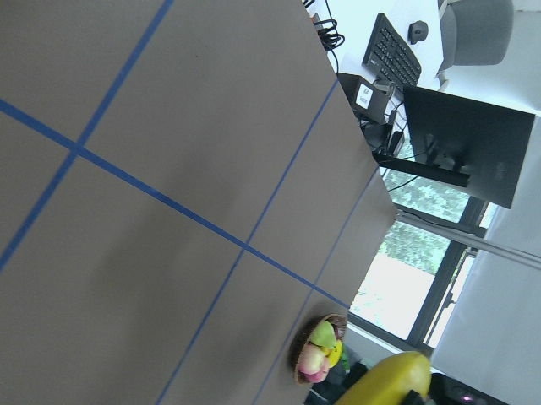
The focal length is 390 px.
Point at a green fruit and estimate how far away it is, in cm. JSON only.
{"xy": [322, 337], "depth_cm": 111.0}
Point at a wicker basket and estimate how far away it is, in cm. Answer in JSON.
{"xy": [336, 320], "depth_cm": 124.2}
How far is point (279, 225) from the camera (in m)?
0.84
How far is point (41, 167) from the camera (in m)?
0.41
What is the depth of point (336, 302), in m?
1.26
